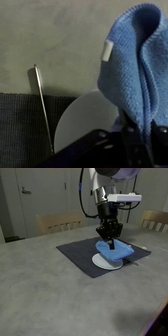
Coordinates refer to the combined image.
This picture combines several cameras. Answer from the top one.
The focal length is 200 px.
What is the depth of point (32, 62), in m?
0.26
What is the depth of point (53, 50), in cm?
26.6
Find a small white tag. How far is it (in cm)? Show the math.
Location: (106, 50)
Endpoints: (103, 61), (109, 40)
Size in pixels = sqrt((109 - 103)**2 + (61 - 40)**2) = 22 px
True size ~ 1.5 cm
Depth = focal length * true size / size in pixels = 200 * 1.5 / 22 = 13.6 cm
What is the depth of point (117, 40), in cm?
14.0
